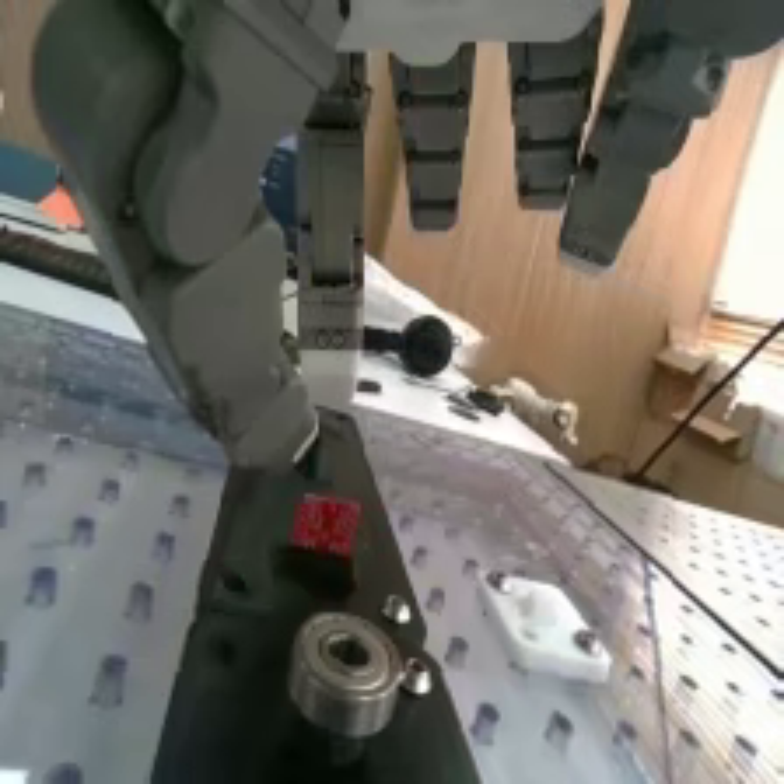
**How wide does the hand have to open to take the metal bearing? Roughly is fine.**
1 in

